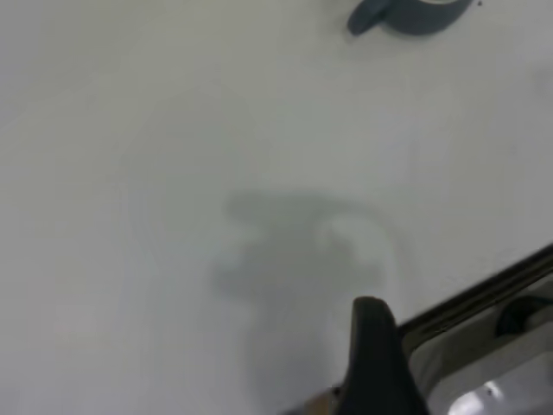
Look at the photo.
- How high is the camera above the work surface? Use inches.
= 20.8
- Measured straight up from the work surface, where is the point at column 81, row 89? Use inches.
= 0.0
